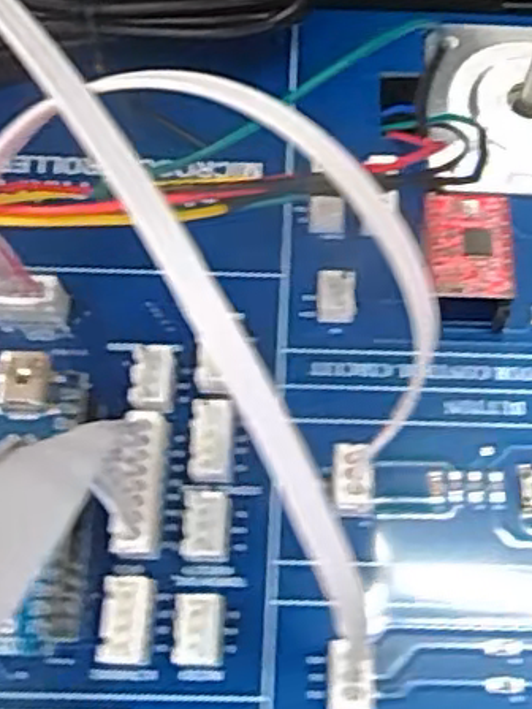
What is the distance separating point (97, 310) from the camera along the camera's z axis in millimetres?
174

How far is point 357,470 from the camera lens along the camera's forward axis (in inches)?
5.96

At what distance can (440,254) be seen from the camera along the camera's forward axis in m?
0.16

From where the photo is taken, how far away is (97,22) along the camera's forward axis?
0.18 meters

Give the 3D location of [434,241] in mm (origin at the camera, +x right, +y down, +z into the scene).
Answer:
(31, -21, 163)

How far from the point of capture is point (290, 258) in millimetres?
176

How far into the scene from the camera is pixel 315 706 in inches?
5.94

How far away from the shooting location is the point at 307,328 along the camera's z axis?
0.17 m

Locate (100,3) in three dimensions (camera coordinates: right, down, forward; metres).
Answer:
(-0.033, -0.070, 0.177)

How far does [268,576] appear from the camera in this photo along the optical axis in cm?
15.7

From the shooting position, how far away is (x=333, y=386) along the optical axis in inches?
6.62
